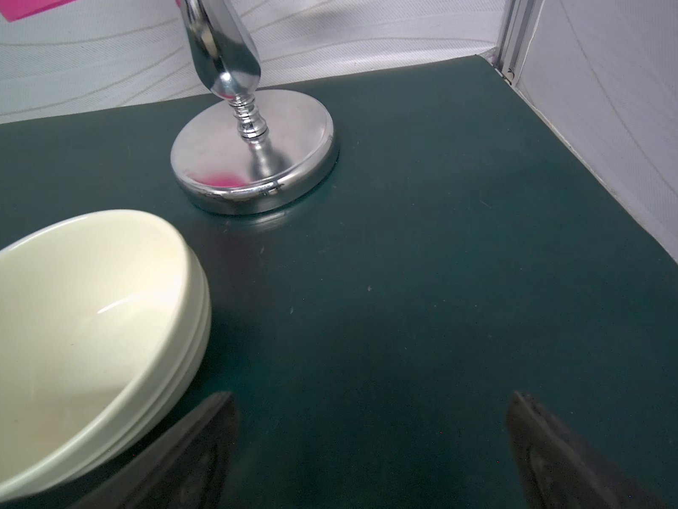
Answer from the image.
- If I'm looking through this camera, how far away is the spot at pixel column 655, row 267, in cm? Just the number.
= 18.2
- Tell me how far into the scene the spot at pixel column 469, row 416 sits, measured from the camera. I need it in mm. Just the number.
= 145
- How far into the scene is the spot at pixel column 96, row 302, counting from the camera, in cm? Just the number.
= 17.7
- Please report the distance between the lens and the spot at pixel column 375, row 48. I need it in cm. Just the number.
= 37.2
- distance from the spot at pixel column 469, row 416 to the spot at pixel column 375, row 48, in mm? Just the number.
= 404
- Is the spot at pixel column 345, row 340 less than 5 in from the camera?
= nope
